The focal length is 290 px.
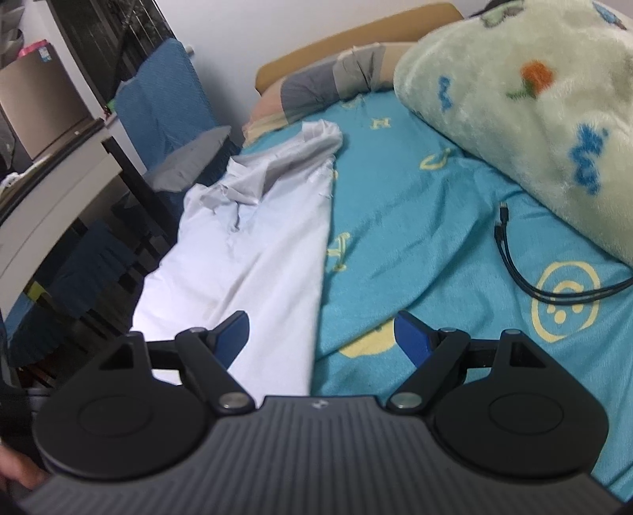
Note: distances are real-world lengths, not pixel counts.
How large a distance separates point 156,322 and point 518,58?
56.9 cm

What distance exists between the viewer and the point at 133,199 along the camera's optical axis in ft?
3.22

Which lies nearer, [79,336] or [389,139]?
[389,139]

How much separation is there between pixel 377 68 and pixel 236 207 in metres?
0.53

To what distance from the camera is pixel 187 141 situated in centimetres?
120.4

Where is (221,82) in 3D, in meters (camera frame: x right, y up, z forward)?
(-0.475, 0.770, 1.191)

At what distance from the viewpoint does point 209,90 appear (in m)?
1.23

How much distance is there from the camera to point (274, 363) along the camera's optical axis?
8.50 inches

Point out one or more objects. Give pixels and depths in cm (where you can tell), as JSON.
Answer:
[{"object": "green fleece blanket", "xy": [514, 99], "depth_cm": 23.0}, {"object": "black cable", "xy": [522, 283]}, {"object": "blue-draped chair", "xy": [166, 103], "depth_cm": 110.3}]

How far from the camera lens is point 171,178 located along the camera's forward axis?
90.5 centimetres

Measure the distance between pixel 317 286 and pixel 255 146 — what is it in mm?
601

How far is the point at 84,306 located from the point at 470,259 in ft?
4.19

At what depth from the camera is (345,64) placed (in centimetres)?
69.4

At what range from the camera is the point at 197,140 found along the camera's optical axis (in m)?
1.09

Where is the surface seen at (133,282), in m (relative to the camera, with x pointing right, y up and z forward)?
(-1.062, -0.212, 1.411)

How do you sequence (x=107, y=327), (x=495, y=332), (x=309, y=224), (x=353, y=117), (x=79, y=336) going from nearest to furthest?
(x=495, y=332) < (x=309, y=224) < (x=353, y=117) < (x=107, y=327) < (x=79, y=336)

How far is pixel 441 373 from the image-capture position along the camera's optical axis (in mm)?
65

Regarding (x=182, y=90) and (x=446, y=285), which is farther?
(x=182, y=90)
